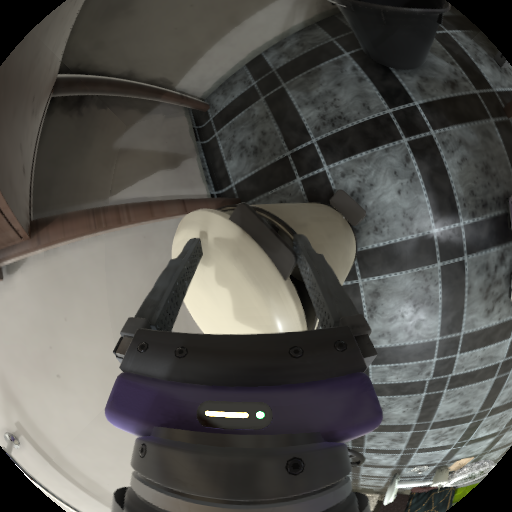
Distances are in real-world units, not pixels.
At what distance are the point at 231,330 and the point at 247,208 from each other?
126 mm

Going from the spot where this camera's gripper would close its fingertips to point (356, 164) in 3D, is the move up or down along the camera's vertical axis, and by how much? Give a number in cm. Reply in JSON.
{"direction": "up", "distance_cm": 22.9}

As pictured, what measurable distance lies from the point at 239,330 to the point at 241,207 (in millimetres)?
121

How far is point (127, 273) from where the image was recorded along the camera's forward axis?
402 mm

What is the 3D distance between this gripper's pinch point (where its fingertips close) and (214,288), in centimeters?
5.8

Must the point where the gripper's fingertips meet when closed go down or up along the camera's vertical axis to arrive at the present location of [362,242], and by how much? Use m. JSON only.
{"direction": "up", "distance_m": 0.026}

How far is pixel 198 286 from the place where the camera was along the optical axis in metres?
0.205

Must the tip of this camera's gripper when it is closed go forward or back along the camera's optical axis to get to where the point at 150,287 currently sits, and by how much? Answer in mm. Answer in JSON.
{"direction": "forward", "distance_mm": 275}

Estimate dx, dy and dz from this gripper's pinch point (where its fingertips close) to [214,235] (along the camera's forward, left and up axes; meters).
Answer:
(0.009, 0.031, 0.009)

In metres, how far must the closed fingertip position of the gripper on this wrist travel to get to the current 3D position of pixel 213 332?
0.133

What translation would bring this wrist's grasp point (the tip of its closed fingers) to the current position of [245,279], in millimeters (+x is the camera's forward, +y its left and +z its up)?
(-5, 1, -30)

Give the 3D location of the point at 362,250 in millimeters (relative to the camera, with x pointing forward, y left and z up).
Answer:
(466, -289, 15)

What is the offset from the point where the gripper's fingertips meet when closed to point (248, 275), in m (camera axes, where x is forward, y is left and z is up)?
(-0.007, -0.002, -0.027)

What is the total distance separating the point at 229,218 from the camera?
175 mm

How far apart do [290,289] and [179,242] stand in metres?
0.148

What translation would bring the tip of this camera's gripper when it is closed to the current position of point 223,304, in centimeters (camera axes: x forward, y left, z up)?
(1.8, 2.4, -5.9)

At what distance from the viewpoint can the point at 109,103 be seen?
14.42 inches

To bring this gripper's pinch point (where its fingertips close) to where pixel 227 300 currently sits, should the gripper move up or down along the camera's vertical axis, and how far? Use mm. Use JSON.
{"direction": "down", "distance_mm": 53}

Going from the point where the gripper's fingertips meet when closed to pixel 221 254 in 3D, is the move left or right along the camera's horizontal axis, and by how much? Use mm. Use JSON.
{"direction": "left", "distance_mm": 23}

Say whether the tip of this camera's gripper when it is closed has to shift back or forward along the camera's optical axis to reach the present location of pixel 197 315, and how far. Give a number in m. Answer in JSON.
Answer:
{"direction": "forward", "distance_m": 0.077}
